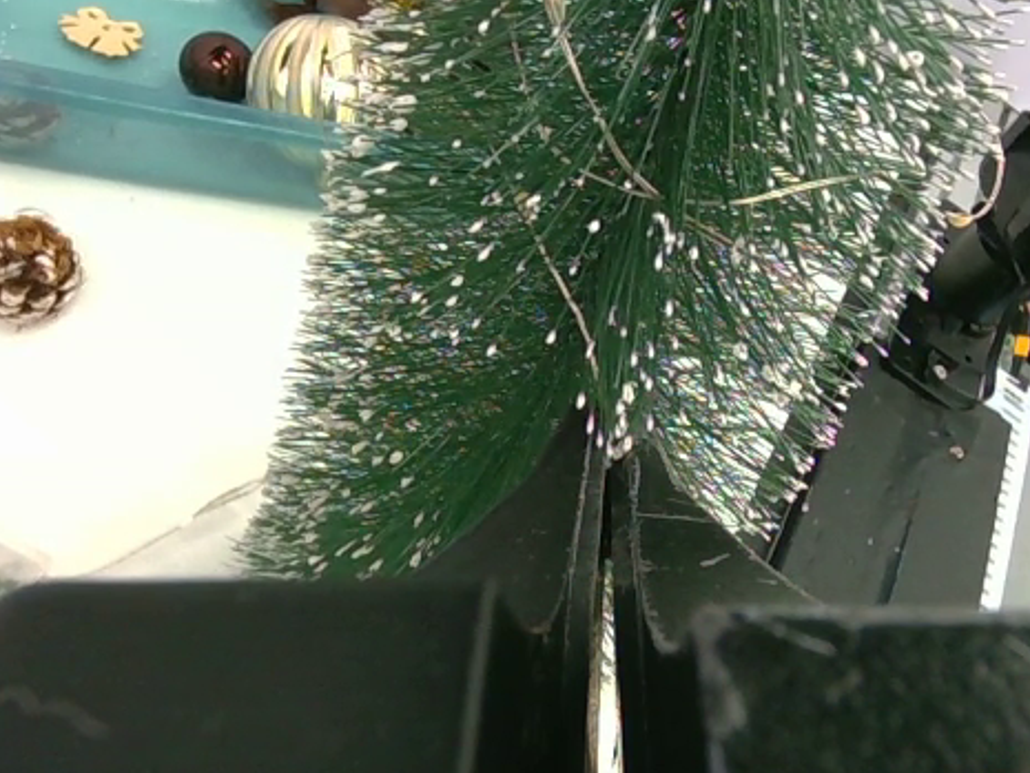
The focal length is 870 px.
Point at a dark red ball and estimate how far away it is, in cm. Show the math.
Pixel: (213, 56)
Edges: (179, 59), (247, 70)
Apparent size = sqrt((247 - 179)**2 + (70 - 59)**2) = 69 px
Real size ~ 3.3 cm
Depth = focal length * real size / apparent size = 870 * 3.3 / 69 = 41.6 cm
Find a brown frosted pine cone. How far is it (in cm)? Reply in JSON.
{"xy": [21, 266], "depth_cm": 33.7}
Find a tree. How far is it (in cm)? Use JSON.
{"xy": [685, 67], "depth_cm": 12.4}
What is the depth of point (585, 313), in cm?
14.3
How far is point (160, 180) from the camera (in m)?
0.404
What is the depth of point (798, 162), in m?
0.131
